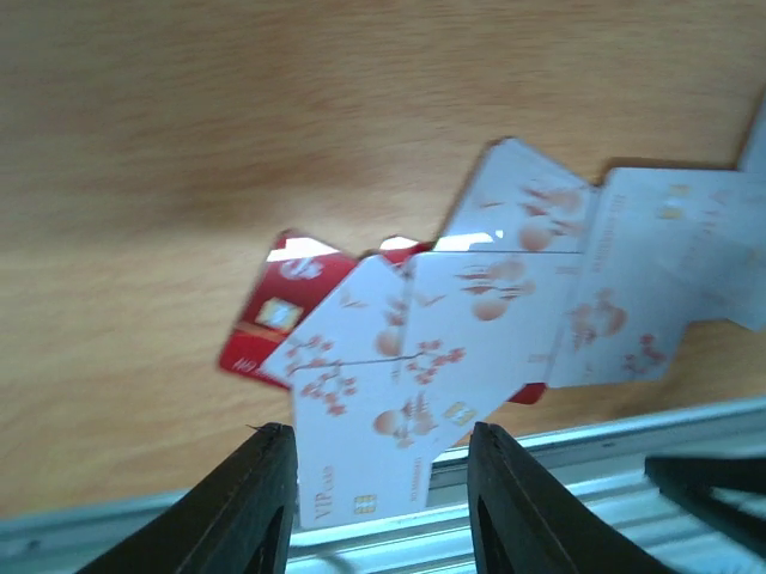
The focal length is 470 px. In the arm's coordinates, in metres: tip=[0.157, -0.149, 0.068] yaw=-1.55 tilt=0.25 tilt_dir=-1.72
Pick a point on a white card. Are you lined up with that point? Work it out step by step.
White card: pixel (631, 310)
Where the gripper would land: (337, 303)
Error right in the picture ≈ 0.107 m
Error up in the picture ≈ -0.014 m
Picture right, in the arm's axes = (cos(yaw), sin(yaw)) = (cos(-1.55), sin(-1.55)) = (0.021, -1.000)
Picture up, in the arm's axes = (-sin(yaw), cos(yaw)) = (1.000, 0.021)
Move = error right * picture right + error up * picture up = 0.107 * (0.021, -1.000) + (-0.014) * (1.000, 0.021) = (-0.012, -0.107) m
Goal = tip + move = (0.157, -0.149) + (-0.012, -0.107) = (0.145, -0.256) m
Distance to move = sqrt((-0.012)^2 + (-0.107)^2) = 0.108 m
Lined up (within 0.02 m)? 0.108 >= 0.02, so no
